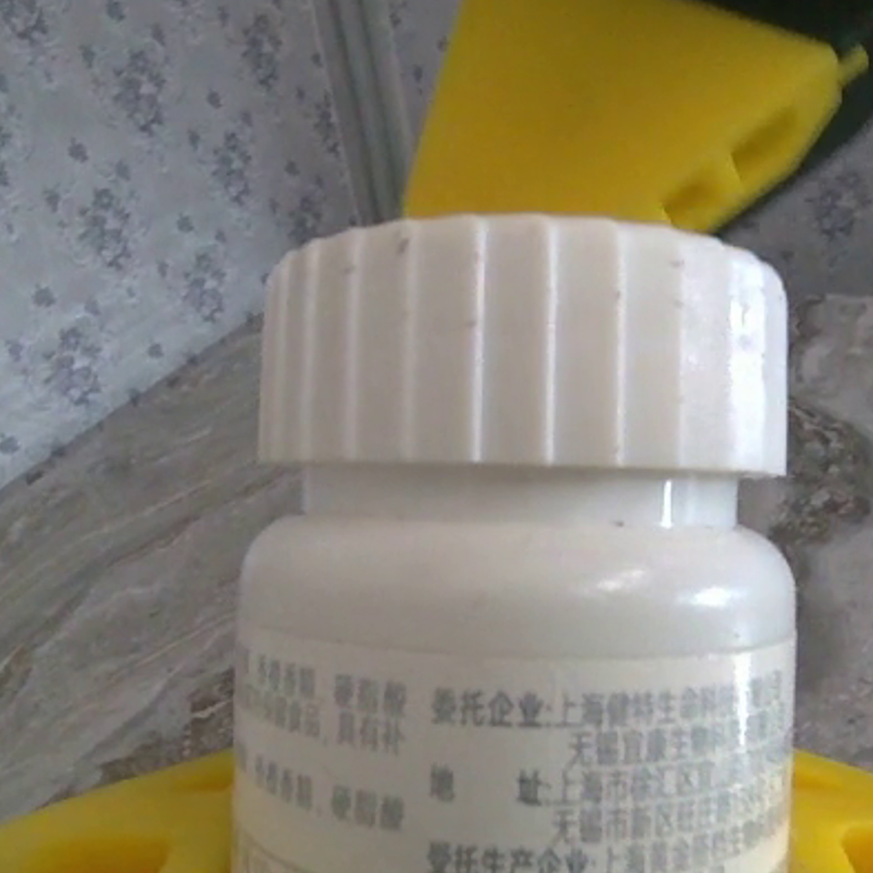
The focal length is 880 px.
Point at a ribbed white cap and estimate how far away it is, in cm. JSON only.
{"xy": [463, 338], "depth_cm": 5.2}
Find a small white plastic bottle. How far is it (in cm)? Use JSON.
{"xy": [516, 627], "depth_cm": 5.0}
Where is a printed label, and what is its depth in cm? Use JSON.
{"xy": [463, 825], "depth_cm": 4.9}
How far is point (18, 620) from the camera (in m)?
0.39
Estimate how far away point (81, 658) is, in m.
0.36
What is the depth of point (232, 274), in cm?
62.4
